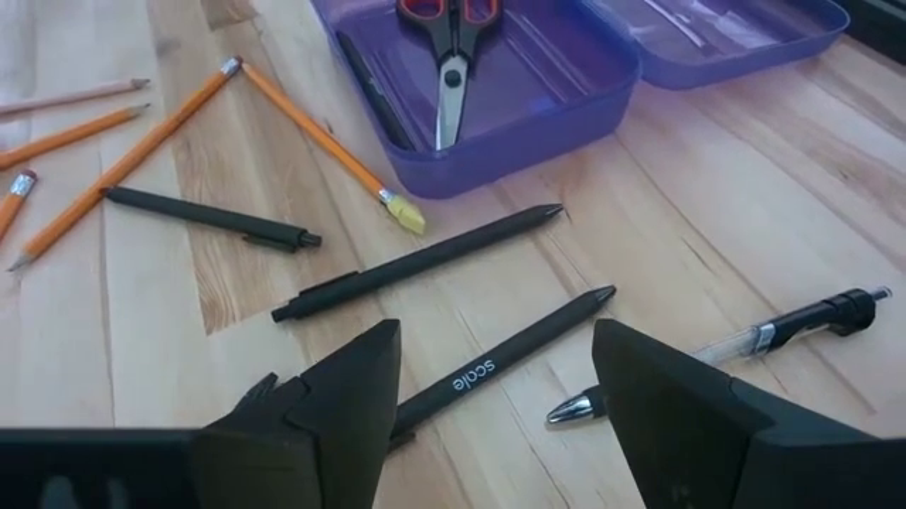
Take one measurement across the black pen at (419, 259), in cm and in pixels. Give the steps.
Actual size ≈ 14.5 cm
Endpoints: (271, 315), (562, 207)
Size in the image = √((562 − 271)² + (315 − 207)²) = 310 px
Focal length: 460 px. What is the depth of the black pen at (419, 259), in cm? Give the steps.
Distance = focal length × actual size ÷ size in the image = 460 × 14.5 ÷ 310 = 21.5 cm
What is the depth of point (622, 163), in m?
0.244
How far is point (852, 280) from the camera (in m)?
0.197
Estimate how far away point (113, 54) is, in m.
0.347
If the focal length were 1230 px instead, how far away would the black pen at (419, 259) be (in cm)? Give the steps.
Distance = focal length × actual size ÷ size in the image = 1230 × 14.5 ÷ 310 = 57.5 cm
